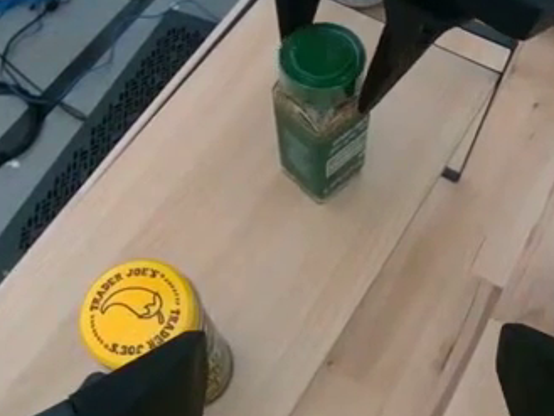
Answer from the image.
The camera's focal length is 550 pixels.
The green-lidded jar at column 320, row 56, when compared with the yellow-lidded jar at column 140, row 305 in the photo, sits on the right.
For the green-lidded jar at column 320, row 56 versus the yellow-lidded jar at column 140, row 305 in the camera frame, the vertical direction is up.
